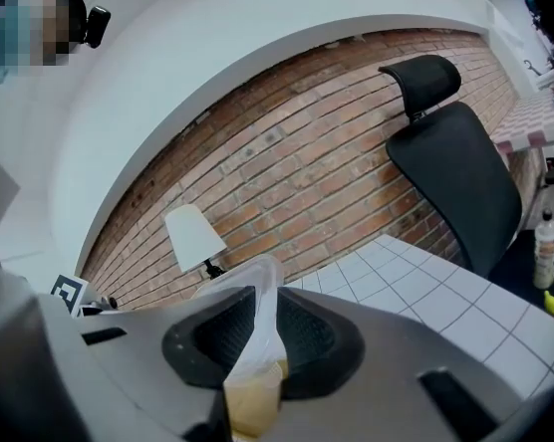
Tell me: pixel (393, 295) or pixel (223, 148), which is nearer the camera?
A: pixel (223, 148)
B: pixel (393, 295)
B
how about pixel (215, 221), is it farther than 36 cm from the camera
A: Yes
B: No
A
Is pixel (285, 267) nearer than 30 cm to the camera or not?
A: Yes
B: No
B
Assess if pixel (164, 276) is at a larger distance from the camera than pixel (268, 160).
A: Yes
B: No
A
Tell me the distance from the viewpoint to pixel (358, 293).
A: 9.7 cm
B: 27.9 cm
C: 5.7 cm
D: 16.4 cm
B
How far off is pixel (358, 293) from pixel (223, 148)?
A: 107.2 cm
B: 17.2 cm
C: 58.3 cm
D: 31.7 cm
C
